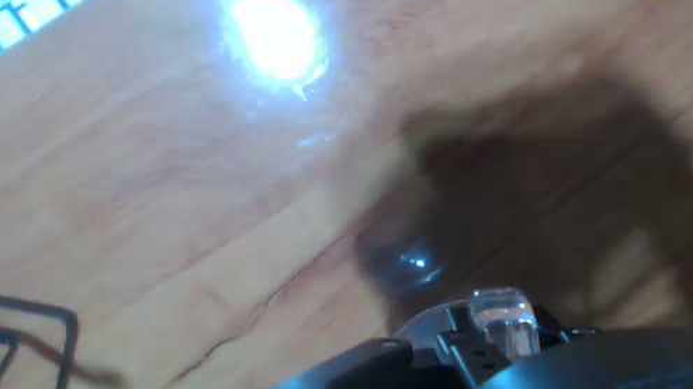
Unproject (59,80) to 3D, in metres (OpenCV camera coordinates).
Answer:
(-0.168, -0.067, 0.387)

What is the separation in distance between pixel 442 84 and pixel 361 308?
0.153 m

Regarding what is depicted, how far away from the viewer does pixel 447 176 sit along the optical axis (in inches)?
15.86

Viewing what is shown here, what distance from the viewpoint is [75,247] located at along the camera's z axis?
405 mm

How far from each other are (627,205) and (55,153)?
0.361 metres

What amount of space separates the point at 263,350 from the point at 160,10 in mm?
220

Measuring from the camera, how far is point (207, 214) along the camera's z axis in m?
0.403

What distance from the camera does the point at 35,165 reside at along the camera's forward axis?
0.396 meters

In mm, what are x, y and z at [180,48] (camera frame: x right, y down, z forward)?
(-99, -87, 385)

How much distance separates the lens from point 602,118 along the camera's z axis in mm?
398

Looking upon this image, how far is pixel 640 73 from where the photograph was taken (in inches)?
15.50

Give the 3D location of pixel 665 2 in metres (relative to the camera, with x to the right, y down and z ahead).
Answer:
(0.200, -0.121, 0.385)

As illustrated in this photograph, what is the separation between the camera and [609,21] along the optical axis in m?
0.387

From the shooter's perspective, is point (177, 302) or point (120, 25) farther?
point (177, 302)

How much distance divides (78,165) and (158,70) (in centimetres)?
7.5

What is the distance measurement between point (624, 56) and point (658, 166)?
76mm

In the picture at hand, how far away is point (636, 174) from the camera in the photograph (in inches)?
15.97

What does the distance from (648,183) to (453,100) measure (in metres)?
0.142

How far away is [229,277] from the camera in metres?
0.411

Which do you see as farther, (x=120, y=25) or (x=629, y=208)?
(x=629, y=208)
